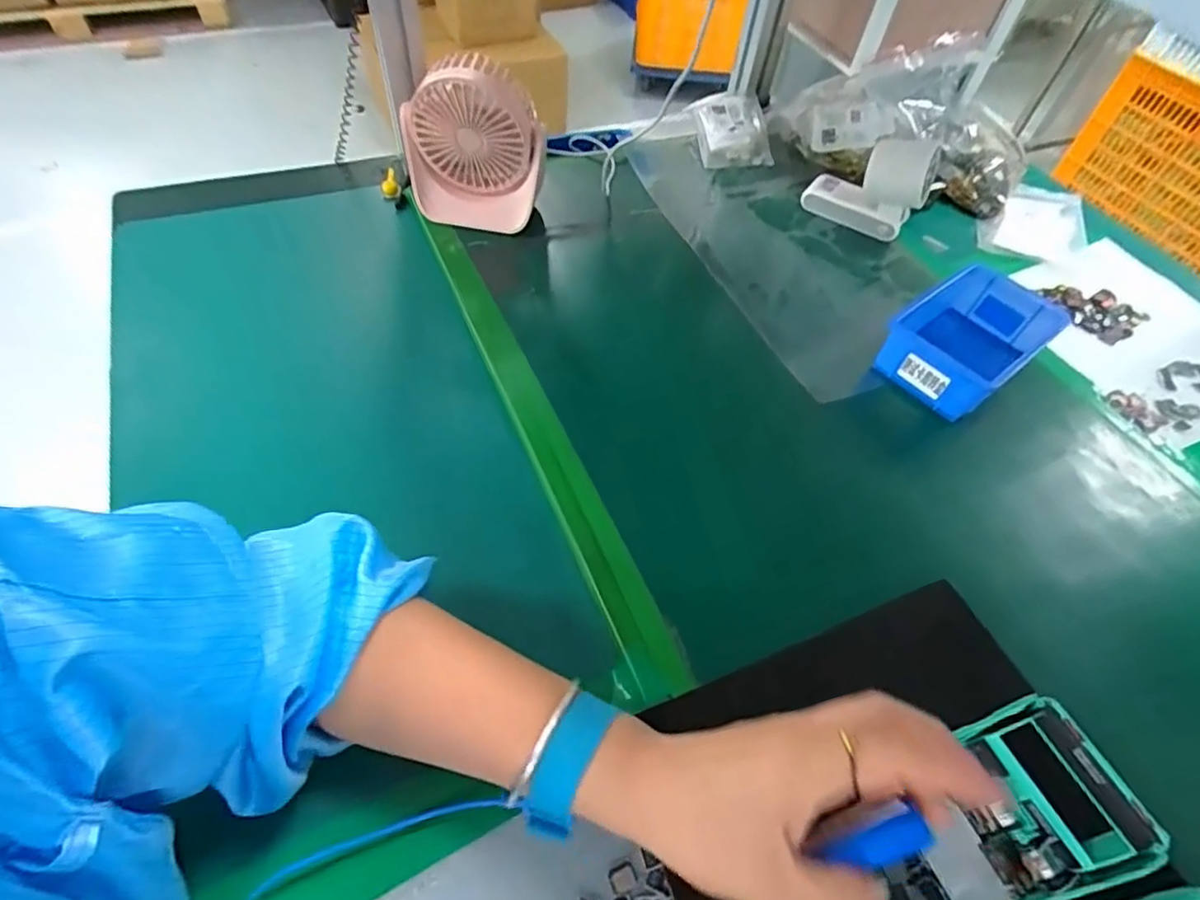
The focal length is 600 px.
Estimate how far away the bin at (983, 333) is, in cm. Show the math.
Edges: (907, 392), (1020, 285)
Physical size: about 13.9 cm
Size in pixels = sqrt((1020 - 907)^2 + (392 - 285)^2) = 156 px
Distance from the camera = focal length * physical size / size in pixels = 600 * 13.9 / 156 = 53.5 cm
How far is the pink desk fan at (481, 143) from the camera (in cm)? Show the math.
Edges: (472, 52), (472, 229)
Physical size: about 17.0 cm
Size in pixels = 229 - 52 = 177 px
Distance from the camera = focal length * physical size / size in pixels = 600 * 17.0 / 177 = 57.6 cm
